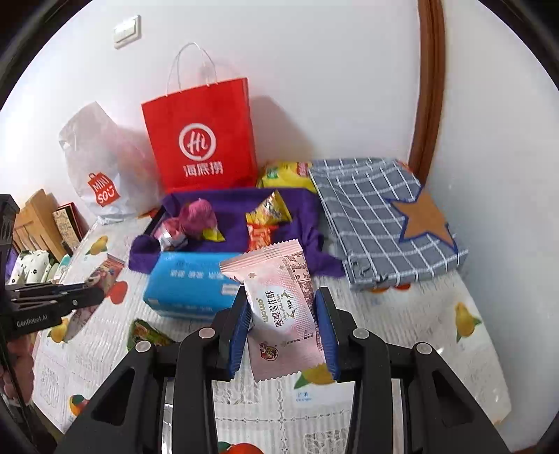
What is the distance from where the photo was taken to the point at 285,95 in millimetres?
432

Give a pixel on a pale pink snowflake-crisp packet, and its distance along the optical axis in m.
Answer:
[283,293], 0.112 m

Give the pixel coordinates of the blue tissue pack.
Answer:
(188, 283)

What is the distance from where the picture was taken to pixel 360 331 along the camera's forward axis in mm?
76

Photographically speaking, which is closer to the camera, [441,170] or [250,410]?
[250,410]

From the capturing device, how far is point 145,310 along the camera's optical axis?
0.278m

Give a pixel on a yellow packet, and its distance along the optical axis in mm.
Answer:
[286,174], 487 mm

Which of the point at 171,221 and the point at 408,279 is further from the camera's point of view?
the point at 171,221

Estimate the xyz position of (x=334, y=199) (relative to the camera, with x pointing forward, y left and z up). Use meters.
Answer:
(0.383, -0.093, 0.069)

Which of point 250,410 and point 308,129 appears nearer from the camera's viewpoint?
point 250,410

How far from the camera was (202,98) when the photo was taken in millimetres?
323

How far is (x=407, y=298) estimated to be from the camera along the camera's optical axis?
0.286m

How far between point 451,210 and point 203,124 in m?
0.624

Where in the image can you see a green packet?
(146, 331)

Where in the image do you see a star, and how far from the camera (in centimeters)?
(424, 218), 37.1 centimeters

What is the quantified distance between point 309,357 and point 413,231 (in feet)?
1.166

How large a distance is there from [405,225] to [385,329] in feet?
0.715

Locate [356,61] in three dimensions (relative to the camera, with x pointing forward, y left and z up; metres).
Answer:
(0.363, -0.173, 0.419)

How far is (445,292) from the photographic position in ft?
0.926

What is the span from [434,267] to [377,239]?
11.7 centimetres

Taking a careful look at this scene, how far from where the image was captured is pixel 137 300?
0.290m

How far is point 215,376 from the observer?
63 millimetres
